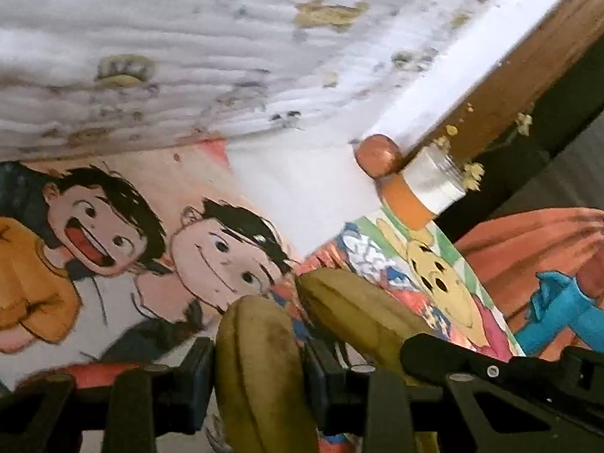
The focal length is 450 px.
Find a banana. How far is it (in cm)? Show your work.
Position in the image: (340, 301)
Edges: (347, 343), (384, 290)
Size in the image = √((384 - 347)² + (343 - 290)²) = 65 px
Real size ≈ 3.2 cm
Distance from the camera = focal length × real size / size in the image = 450 × 3.2 / 65 = 22.2 cm
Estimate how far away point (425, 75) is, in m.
0.625
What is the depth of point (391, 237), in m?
0.543
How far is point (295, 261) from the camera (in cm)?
36.0
